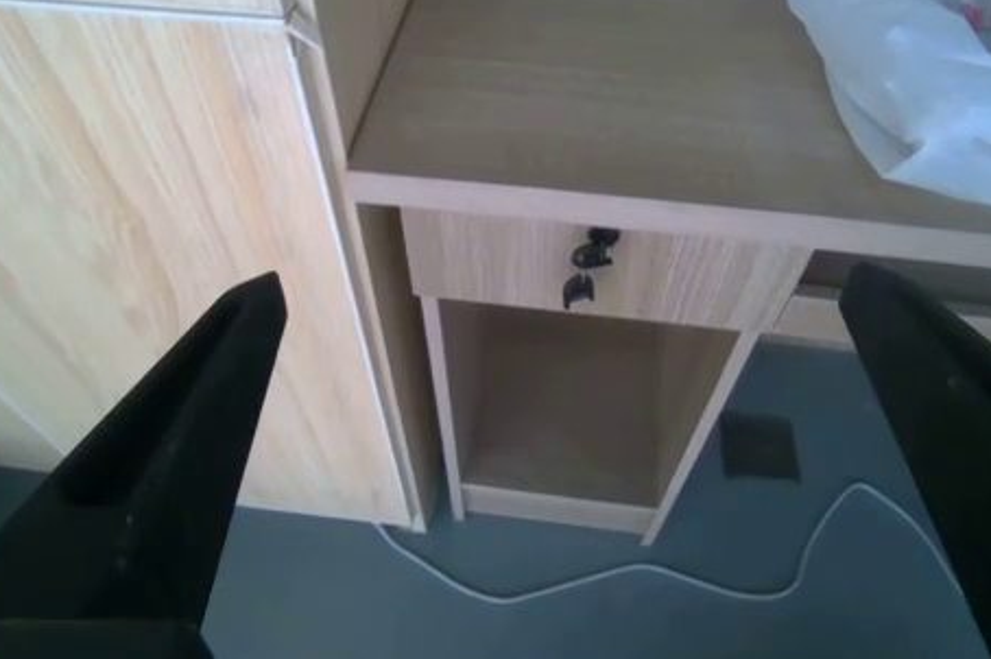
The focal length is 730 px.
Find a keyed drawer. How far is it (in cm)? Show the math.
Pixel: (695, 280)
Opposite edges: (409, 252), (792, 290)
Span in pixels = √((792 - 409)² + (290 - 252)²) = 385 px
Real span ≈ 27.3 cm
Distance = focal length × real span / span in pixels = 730 × 27.3 / 385 = 51.8 cm
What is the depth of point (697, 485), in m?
1.041
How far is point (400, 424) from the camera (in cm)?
71.1
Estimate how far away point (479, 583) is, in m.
0.949
